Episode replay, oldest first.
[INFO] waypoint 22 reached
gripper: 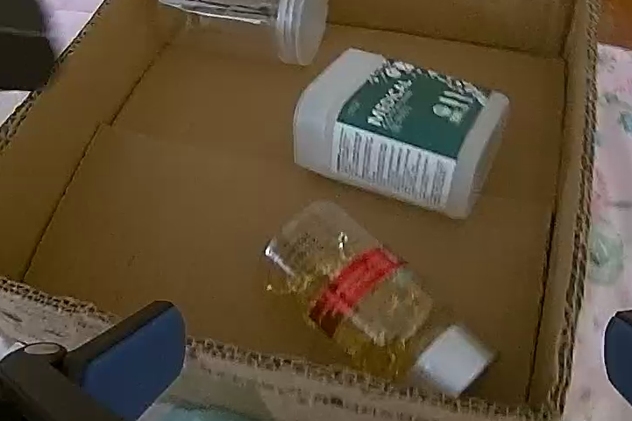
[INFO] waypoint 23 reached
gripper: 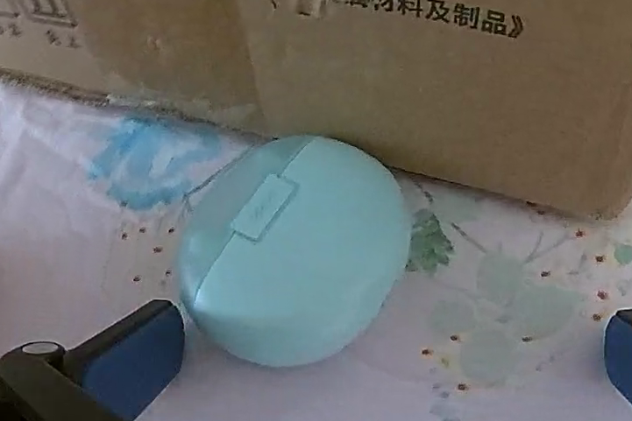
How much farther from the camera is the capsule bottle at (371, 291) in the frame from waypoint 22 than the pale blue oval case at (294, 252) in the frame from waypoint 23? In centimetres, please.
8.6 cm.

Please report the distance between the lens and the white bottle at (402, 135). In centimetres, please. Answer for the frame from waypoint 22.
26.5 cm.

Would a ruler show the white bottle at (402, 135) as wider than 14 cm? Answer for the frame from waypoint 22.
No.

